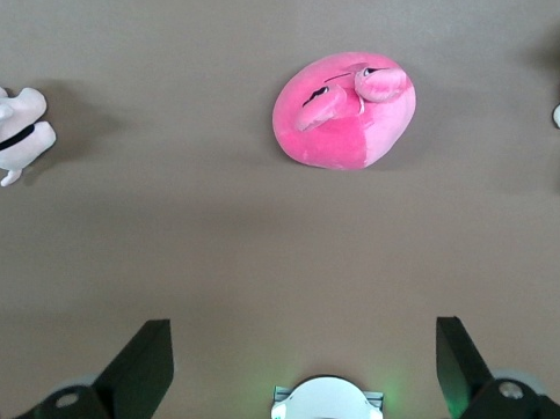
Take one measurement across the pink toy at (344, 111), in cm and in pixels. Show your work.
True size ≈ 15.3 cm
Opposite edges: (344, 53), (344, 169)
Size in the image = 169 - 53 = 116 px
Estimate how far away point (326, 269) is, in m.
0.714
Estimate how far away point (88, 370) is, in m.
0.749
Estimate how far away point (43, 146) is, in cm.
65.2
